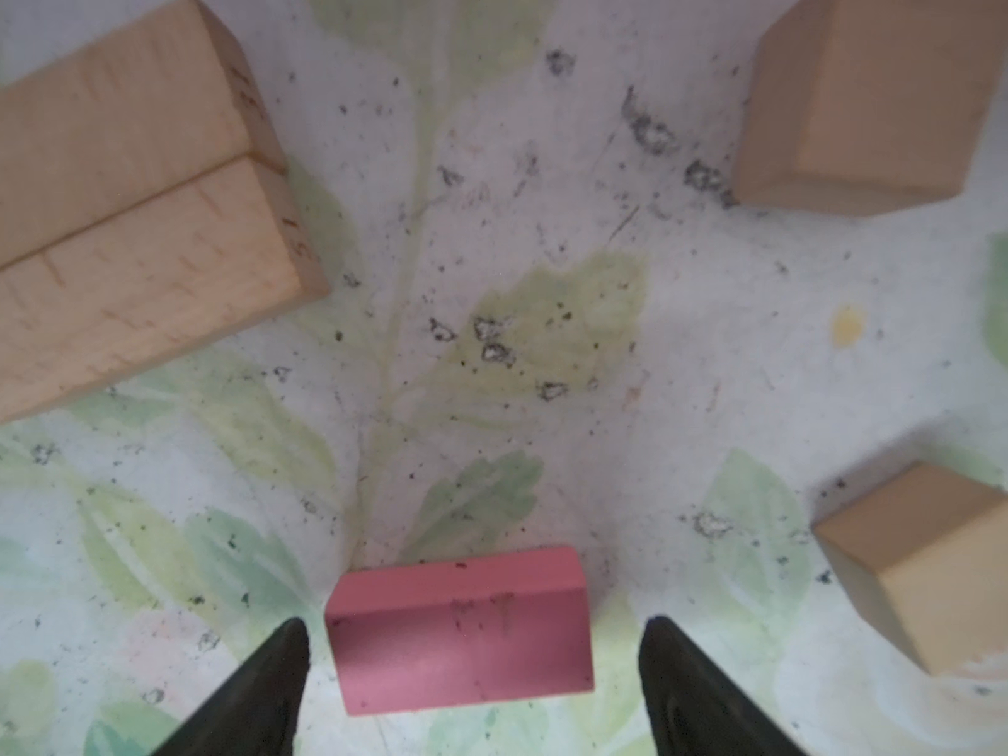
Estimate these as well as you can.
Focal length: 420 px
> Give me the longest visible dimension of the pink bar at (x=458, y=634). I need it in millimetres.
I make the pink bar at (x=458, y=634) about 59 millimetres.
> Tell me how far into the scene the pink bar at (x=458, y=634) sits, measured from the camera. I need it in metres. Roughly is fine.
Maybe 0.10 metres.
